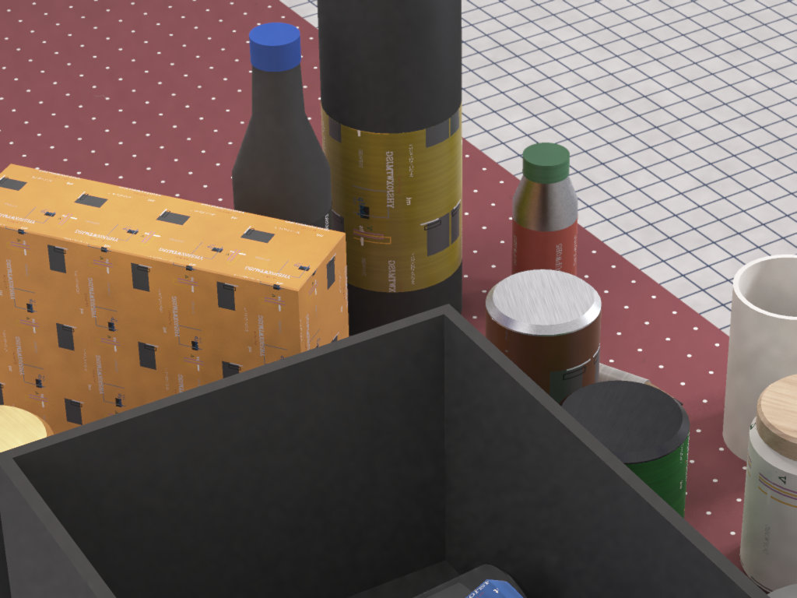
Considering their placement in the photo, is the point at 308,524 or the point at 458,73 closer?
the point at 308,524

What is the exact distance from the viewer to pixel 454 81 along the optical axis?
1.503 m

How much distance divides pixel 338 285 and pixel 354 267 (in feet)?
0.549

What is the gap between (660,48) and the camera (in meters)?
3.856

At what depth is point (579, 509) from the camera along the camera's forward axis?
1229 millimetres

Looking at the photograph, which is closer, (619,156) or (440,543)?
(440,543)

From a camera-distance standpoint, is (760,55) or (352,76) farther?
(760,55)

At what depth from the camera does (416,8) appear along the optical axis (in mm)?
1456

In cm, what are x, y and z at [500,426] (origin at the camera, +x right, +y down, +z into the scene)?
(5.3, 6.6, 128.1)

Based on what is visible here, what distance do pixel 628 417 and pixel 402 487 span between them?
130 millimetres

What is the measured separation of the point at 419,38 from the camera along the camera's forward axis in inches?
57.67

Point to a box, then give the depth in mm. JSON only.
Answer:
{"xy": [149, 294], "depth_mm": 1380}

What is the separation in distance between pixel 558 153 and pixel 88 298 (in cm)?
33.5

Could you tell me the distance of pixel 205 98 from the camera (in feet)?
6.109

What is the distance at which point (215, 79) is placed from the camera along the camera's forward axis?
188.8cm

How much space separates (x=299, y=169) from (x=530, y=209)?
17.4 cm

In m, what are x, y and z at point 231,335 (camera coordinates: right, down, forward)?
(-0.093, 0.021, 1.372)

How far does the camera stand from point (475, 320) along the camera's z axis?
5.258ft
